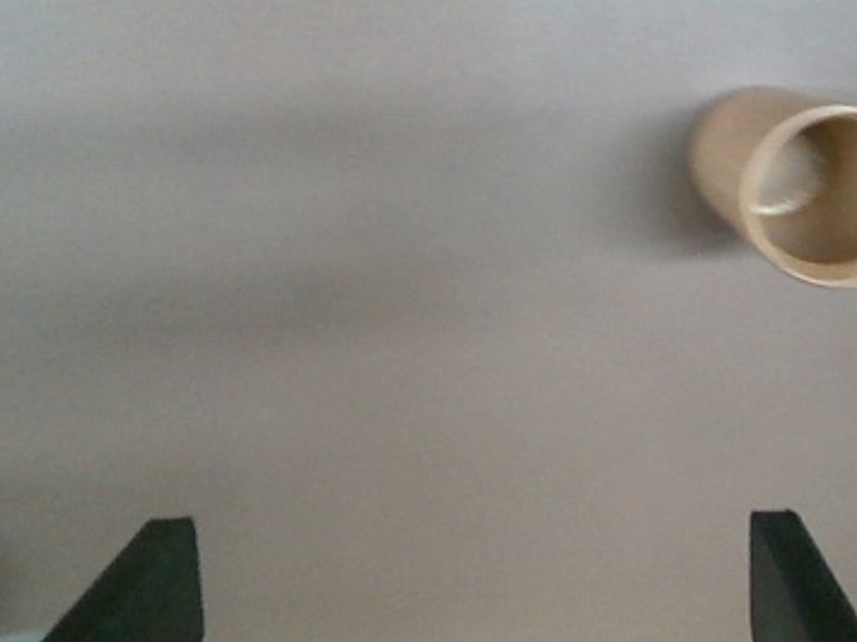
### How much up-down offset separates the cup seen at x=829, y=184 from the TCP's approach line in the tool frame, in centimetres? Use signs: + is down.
-2.1

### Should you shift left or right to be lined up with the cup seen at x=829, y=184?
right

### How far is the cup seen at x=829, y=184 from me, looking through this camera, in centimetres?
51.0

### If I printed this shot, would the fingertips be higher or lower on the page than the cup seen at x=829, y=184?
lower

